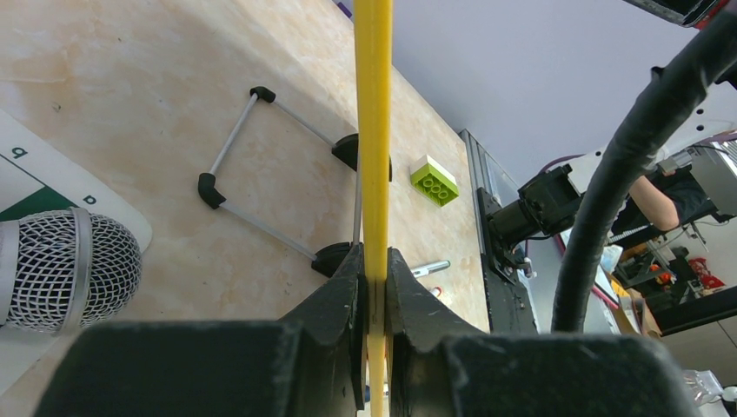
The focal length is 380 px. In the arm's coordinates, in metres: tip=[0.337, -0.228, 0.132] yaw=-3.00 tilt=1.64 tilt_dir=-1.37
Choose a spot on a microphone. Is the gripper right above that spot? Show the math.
Microphone: at (69, 252)
Going straight down, the gripper lands at: (236, 355)
Error right in the image ≈ -0.092 m
Error up in the image ≈ -0.004 m
Image right, in the arm's axes = (cos(yaw), sin(yaw)) = (cos(-3.00), sin(-3.00)) = (-0.990, -0.141)
Image up, in the arm's axes = (-sin(yaw), cos(yaw)) = (0.141, -0.990)
Move = error right · image right + error up · image up = -0.092 · (-0.990, -0.141) + (-0.004) · (0.141, -0.990) = (0.091, 0.017) m
New position = tip + move = (0.337, -0.228) + (0.091, 0.017) = (0.428, -0.211) m
Length of the move = √(0.091² + 0.017²) = 0.093 m
Lined up (within 0.02 m)? 0.093 ≥ 0.02, so no
